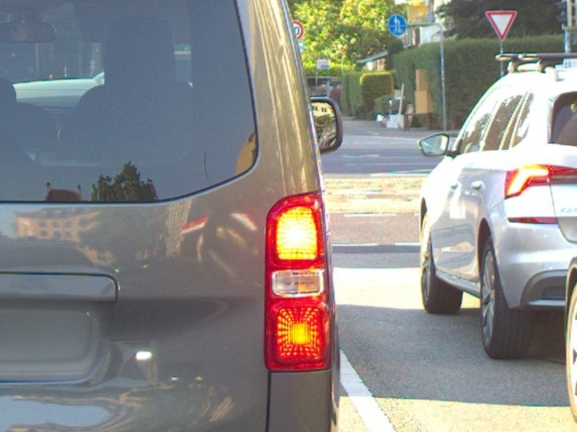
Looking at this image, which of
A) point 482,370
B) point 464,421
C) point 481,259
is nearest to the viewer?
point 464,421

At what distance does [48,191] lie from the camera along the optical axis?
20.8ft

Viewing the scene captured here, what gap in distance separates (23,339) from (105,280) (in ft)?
0.79

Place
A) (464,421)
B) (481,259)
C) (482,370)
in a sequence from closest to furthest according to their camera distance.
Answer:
(464,421)
(482,370)
(481,259)

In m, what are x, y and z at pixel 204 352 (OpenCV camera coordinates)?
(-0.19, 0.31, 6.26)

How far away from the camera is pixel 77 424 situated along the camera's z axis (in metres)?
6.29

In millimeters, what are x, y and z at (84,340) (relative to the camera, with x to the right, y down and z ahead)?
(-466, 284, 6309)

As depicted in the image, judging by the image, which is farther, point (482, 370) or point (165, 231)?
point (482, 370)

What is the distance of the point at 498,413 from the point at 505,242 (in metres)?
2.43

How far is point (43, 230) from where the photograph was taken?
20.4 feet

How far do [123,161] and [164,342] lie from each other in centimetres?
44

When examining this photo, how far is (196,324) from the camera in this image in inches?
247

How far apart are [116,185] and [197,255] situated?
9.6 inches

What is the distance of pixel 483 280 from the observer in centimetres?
1578

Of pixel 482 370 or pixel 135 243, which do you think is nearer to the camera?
pixel 135 243

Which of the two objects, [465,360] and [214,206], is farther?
[465,360]

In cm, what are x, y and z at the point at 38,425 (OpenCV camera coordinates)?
(-57, 47, 627)

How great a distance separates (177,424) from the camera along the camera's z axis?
6.30 meters

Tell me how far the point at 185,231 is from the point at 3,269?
419mm

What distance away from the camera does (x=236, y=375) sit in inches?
248

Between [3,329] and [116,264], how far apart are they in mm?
303

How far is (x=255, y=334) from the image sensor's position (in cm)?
631

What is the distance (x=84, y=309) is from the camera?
6241mm
